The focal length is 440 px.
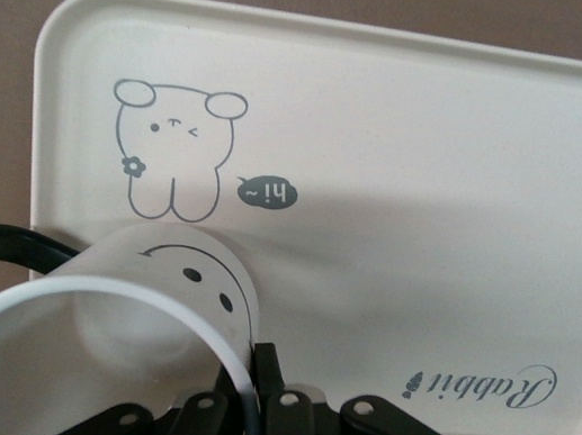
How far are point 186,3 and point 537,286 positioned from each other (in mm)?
221

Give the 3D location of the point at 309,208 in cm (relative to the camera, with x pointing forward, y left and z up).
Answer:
(21.0, -0.9, 0.4)

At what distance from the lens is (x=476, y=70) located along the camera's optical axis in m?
0.203

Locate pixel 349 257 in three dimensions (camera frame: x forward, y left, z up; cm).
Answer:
(21.8, -2.9, -2.0)

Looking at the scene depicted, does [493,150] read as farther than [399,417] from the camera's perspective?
Yes

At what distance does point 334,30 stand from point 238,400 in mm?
155

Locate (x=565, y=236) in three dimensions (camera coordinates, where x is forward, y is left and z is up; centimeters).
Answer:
(22.6, -14.1, -1.0)

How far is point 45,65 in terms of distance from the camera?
0.589 ft

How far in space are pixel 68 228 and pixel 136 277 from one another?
0.103m

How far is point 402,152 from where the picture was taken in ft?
0.684

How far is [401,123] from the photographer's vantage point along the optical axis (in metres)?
0.205

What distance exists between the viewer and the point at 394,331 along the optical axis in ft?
0.752

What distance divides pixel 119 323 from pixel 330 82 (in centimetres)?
14.8

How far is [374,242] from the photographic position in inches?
8.56

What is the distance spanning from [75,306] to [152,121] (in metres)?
0.088

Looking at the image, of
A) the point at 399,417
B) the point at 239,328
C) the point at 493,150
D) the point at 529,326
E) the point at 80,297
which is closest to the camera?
the point at 399,417

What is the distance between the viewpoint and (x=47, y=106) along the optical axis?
18.5cm

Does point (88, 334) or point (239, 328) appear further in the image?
point (88, 334)

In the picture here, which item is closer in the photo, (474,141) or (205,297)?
(205,297)

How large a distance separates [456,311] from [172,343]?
5.69 inches

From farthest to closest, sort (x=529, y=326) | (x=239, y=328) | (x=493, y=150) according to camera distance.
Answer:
1. (x=529, y=326)
2. (x=493, y=150)
3. (x=239, y=328)

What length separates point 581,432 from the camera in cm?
25.2

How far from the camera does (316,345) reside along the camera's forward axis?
22.7 centimetres
